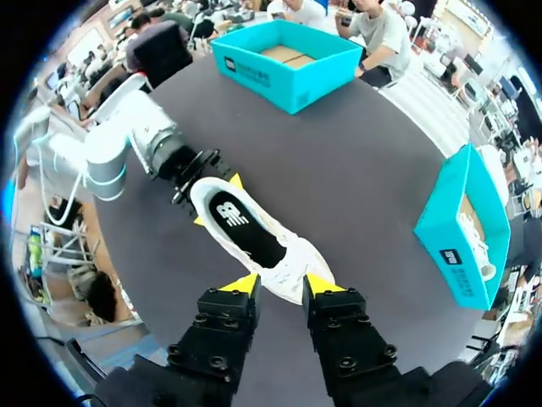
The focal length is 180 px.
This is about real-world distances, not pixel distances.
The direct distance between pixel (x=157, y=326) and pixel (x=251, y=58) works out to 684 mm.
The z-distance from the camera to pixel (x=251, y=58) is 312 mm.
Comparing how far pixel (x=401, y=329) and pixel (x=233, y=67) are from the camera, the nearer is pixel (x=401, y=329).
The camera sees pixel (x=280, y=84) at a depth of 336 mm.
